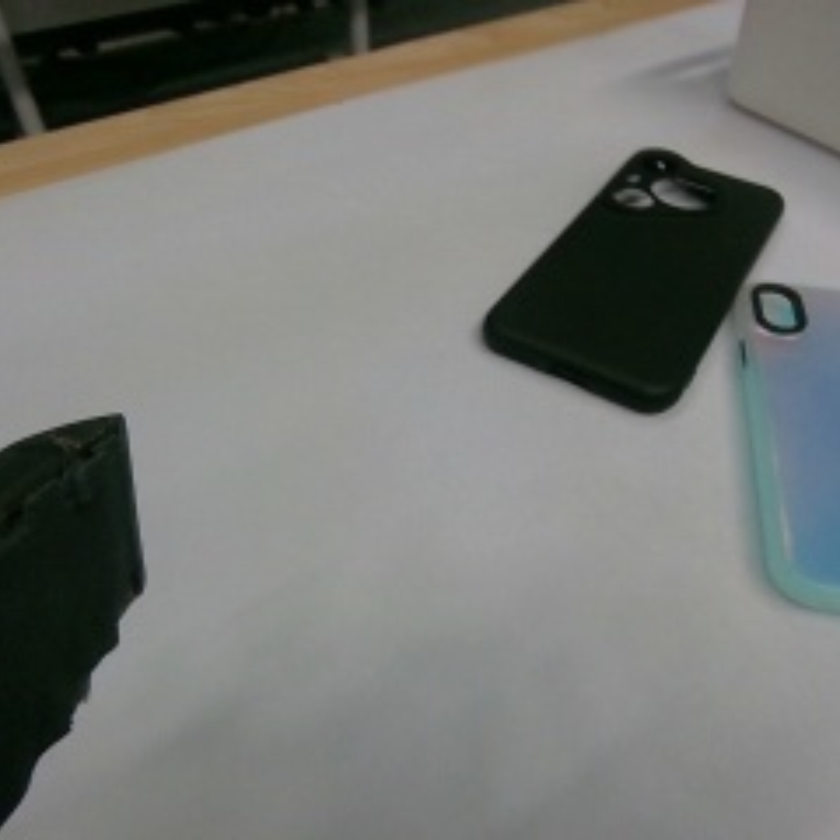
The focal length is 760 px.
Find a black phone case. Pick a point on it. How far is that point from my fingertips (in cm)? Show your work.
Where the fingertips would meet: at (505, 471), depth ≈ 11.4 cm
Black phone case: at (607, 316), depth ≈ 28.6 cm
Forward = object depth - fingertip depth = 28.6 - 11.4 = 17.2 cm
Right of the fingertips ≈ 5.3 cm
Down from the fingertips ≈ -4.7 cm
Total distance = √(forward² + right² + down²) = √(17.2² + 5.3² + (-4.7)²) = 18.6 cm
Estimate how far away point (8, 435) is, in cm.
25.1
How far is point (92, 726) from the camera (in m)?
0.187
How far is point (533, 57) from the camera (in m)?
0.475
